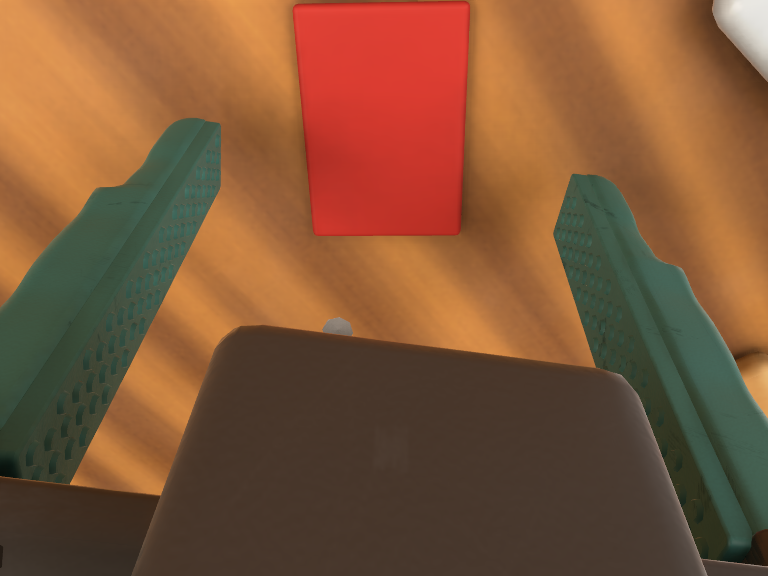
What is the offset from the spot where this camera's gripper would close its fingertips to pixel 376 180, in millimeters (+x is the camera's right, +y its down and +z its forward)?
(-4, -2, 14)

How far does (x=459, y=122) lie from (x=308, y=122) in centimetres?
3.7

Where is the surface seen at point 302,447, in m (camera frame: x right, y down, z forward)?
(-0.005, 0.009, 0.042)

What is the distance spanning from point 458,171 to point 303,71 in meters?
0.045

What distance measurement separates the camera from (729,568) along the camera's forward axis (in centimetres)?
6.5

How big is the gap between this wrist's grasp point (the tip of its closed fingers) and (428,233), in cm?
2.7

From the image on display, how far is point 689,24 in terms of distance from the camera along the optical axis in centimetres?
15.9

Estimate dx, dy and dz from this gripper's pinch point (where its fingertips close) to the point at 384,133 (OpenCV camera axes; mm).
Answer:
(-2, -12, 7)

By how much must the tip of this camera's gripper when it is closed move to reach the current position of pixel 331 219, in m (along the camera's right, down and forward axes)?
(-0.016, 0.007, 0.021)

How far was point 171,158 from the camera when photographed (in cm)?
14.1

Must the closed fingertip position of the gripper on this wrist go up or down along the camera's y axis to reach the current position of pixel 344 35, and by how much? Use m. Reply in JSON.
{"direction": "up", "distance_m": 0.032}

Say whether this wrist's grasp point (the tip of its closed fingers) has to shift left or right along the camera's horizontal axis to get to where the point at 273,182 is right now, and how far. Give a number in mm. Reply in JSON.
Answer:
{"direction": "left", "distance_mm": 31}

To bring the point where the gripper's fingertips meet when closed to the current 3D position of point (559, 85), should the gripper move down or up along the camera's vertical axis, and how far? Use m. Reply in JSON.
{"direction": "up", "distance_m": 0.023}

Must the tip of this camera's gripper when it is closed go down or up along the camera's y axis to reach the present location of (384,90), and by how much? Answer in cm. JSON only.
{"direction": "up", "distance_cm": 2.1}

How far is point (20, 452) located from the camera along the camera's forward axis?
3.10 inches

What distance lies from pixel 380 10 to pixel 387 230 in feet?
0.185

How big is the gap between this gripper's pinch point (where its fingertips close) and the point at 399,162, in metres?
0.013

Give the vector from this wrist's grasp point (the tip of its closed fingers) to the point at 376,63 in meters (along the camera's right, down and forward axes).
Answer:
(-0.004, -0.027, -0.003)

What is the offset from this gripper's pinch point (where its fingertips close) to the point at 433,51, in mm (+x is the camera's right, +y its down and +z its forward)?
(9, -29, -5)

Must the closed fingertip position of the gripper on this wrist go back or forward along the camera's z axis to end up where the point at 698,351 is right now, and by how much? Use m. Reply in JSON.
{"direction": "back", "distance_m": 0.057}
